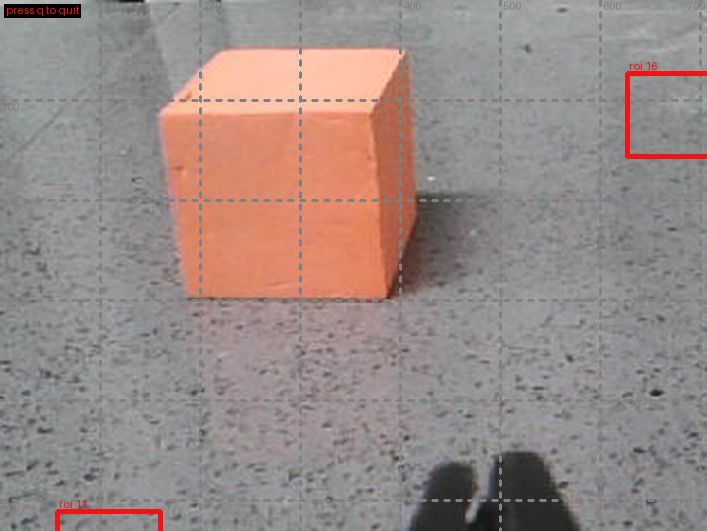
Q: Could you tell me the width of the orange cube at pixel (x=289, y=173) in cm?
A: Approximately 7.8 cm.
